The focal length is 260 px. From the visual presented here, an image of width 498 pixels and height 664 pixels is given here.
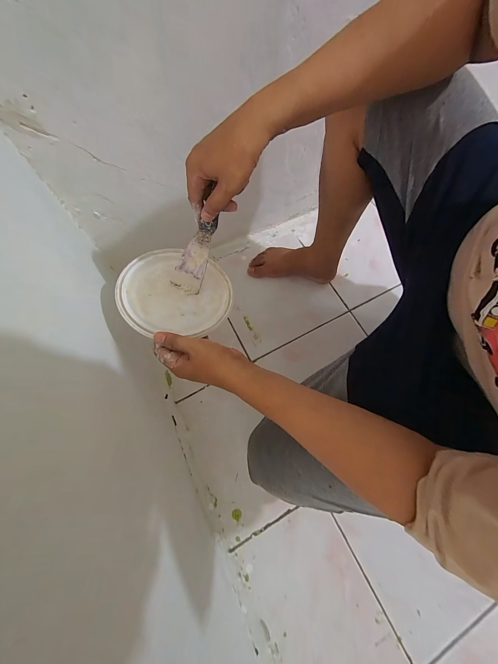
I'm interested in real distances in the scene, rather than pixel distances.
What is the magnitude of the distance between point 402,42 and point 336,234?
0.32 m

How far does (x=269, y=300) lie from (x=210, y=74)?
48.1 cm

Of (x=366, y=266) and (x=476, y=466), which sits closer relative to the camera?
(x=476, y=466)

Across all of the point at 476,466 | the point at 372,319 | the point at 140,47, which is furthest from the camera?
the point at 372,319

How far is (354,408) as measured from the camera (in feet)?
1.12

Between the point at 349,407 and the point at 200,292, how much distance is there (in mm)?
273

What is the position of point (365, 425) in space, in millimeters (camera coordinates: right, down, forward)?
(133, 102, 322)

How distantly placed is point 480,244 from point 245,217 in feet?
1.70

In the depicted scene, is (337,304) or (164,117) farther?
(337,304)

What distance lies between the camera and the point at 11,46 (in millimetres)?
235

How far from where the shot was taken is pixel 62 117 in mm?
308

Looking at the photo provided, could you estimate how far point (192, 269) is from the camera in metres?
0.40

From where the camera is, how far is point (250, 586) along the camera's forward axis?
548mm

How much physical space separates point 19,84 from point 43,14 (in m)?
0.08

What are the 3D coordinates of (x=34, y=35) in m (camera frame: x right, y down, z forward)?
(-0.227, -0.315, 0.235)

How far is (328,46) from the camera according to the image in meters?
0.23

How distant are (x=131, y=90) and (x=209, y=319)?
0.33 m

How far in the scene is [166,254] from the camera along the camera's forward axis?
1.465 ft

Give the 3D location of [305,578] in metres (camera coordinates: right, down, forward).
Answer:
(0.103, 0.451, 0.553)

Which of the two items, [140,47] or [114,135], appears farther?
[114,135]

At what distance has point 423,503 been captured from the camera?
0.28m

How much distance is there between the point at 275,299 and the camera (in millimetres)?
716

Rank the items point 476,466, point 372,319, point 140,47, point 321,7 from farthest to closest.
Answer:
1. point 372,319
2. point 321,7
3. point 140,47
4. point 476,466
